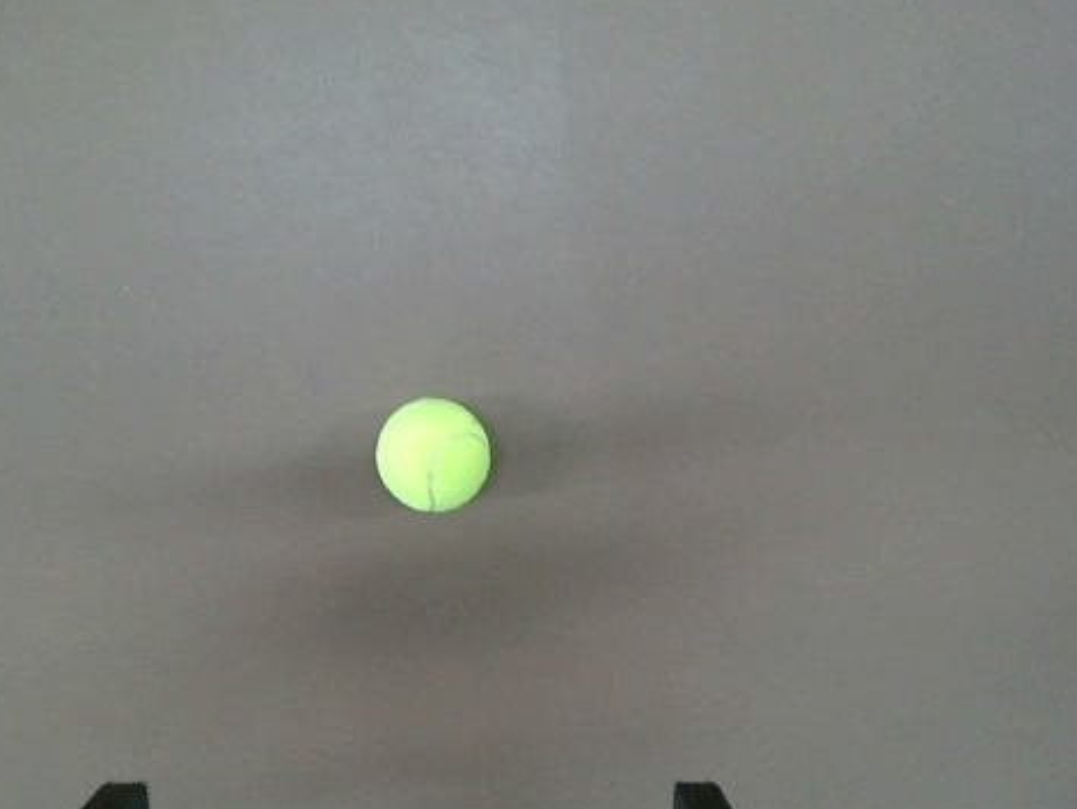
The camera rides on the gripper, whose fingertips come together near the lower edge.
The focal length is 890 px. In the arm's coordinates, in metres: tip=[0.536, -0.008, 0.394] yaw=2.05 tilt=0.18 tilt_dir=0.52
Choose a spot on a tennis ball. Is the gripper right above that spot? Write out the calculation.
Tennis ball: pixel (434, 441)
Going straight down, the gripper lands at: (445, 407)
Offset right in the picture ~ -0.006 m
Offset up in the picture ~ -0.016 m
Picture right, in the arm's axes = (cos(yaw), sin(yaw)) = (cos(2.05), sin(2.05)) = (-0.461, 0.887)
Picture up, in the arm's axes = (-sin(yaw), cos(yaw)) = (-0.887, -0.461)
Move = offset right * picture right + offset up * picture up = -0.006 * (-0.461, 0.887) + (-0.016) * (-0.887, -0.461) = (0.017, 0.002) m
Goal = tip + move = (0.536, -0.008) + (0.017, 0.002) = (0.553, -0.006) m
Length of the move = sqrt(0.017**2 + 0.002**2) = 0.017 m
Lined up (within 0.02 m)? 0.017 < 0.02, so yes
